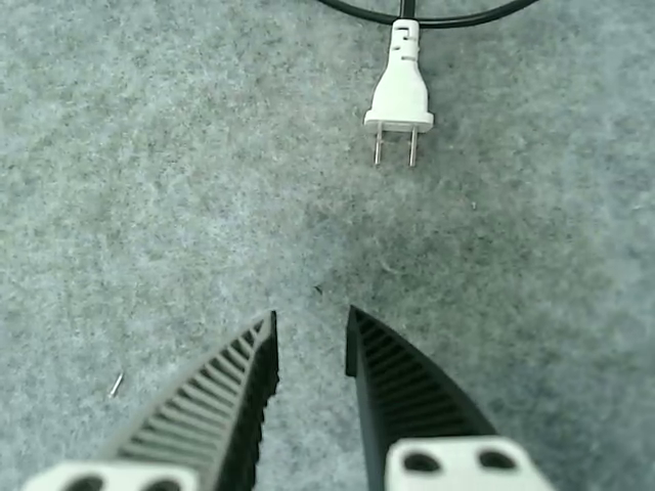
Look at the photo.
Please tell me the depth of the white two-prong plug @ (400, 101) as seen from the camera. About 13.5 cm.
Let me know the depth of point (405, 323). About 13.9 cm.
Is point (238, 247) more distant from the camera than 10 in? No.
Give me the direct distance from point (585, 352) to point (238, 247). About 10.7 cm.
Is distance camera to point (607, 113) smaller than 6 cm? No.
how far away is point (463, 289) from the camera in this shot About 13.9 cm.
